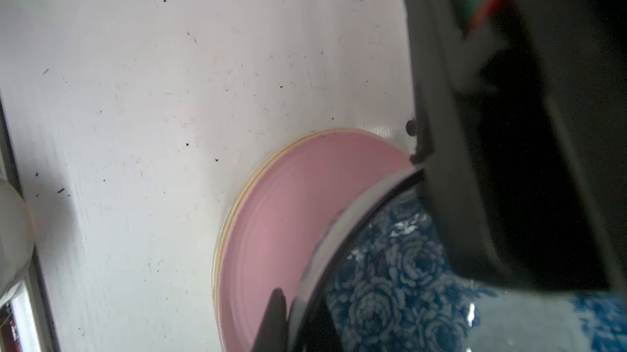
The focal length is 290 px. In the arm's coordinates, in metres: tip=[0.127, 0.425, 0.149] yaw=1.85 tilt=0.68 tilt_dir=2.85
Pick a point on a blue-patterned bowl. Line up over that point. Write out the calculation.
Blue-patterned bowl: pixel (437, 334)
Going straight down, the gripper lands at: (227, 231)
Offset right in the image ~ 0.060 m
Offset up in the image ~ -0.021 m
Image right, in the arm's axes = (cos(yaw), sin(yaw)) = (cos(1.85), sin(1.85)) = (-0.276, 0.961)
Image up, in the arm's axes = (-sin(yaw), cos(yaw)) = (-0.961, -0.276)
Move = offset right * image right + offset up * image up = 0.060 * (-0.276, 0.961) + (-0.021) * (-0.961, -0.276) = (0.004, 0.063) m
Target = tip + move = (0.127, 0.425) + (0.004, 0.063) = (0.131, 0.488) m
Length of the move = sqrt(0.004**2 + 0.063**2) = 0.063 m
Lined up before moving (within 0.02 m)? 0.063 >= 0.02, so no
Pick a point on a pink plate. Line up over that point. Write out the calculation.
Pink plate: pixel (297, 195)
Going straight down, the gripper lands at: (227, 231)
Offset right in the image ~ 0.057 m
Offset up in the image ~ 0.019 m
Image right, in the arm's axes = (cos(yaw), sin(yaw)) = (cos(1.85), sin(1.85)) = (-0.276, 0.961)
Image up, in the arm's axes = (-sin(yaw), cos(yaw)) = (-0.961, -0.276)
Move = offset right * image right + offset up * image up = 0.057 * (-0.276, 0.961) + 0.019 * (-0.961, -0.276) = (-0.034, 0.050) m
Target = tip + move = (0.127, 0.425) + (-0.034, 0.050) = (0.093, 0.475) m
Length of the move = sqrt((-0.034)**2 + 0.050**2) = 0.060 m
Lined up before moving (within 0.02 m)? 0.060 >= 0.02, so no
